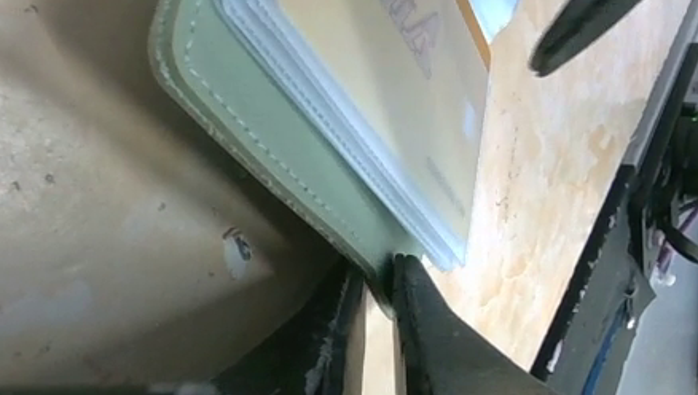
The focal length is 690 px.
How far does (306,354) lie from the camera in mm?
91

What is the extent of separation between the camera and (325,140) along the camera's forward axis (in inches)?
4.34

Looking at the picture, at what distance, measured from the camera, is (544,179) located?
262mm

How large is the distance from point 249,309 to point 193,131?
3.7 centimetres

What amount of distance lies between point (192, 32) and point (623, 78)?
0.310 meters

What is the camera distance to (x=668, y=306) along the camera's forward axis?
57.2cm

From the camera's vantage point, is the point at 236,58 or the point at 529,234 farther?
the point at 529,234

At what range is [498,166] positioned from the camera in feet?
0.720

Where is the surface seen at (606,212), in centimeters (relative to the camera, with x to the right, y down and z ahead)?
(13.9, 0.8, 36.6)

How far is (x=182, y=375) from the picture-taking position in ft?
0.384

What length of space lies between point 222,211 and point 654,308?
1.548ft

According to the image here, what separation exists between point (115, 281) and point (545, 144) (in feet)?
0.631

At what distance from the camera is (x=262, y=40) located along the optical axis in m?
0.092

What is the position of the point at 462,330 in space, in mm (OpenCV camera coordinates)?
(17, 19, 100)

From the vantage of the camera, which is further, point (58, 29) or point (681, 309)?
point (681, 309)

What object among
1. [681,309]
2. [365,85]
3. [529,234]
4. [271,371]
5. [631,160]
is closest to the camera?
[271,371]

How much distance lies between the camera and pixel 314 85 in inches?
4.03

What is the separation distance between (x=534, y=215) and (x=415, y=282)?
14.6 cm

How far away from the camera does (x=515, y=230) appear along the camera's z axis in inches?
9.51

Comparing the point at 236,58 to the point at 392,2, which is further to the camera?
the point at 392,2

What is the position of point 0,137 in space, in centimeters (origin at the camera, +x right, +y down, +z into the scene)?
(-4.2, -0.7, 8.5)

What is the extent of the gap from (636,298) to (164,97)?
0.375 m

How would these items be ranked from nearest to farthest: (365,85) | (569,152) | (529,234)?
(365,85) → (529,234) → (569,152)
